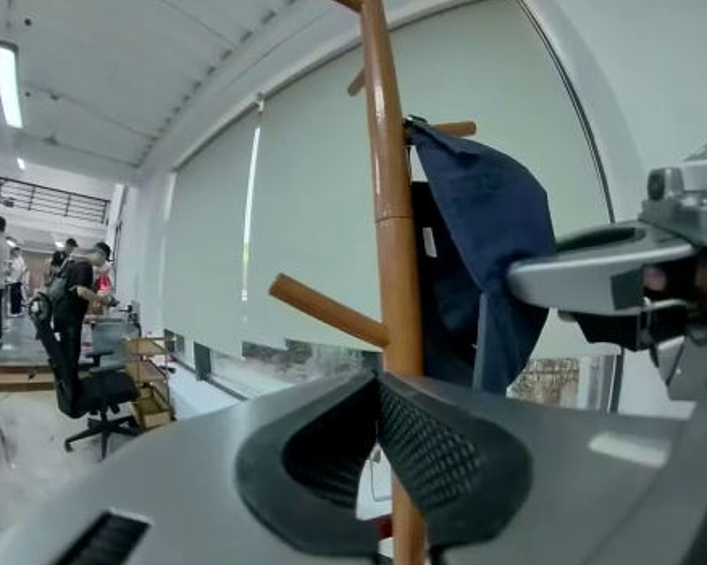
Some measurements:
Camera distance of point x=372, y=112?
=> roughly 0.18m
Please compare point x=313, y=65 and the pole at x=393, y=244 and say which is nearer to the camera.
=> the pole at x=393, y=244
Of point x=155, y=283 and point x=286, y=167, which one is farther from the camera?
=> point x=155, y=283
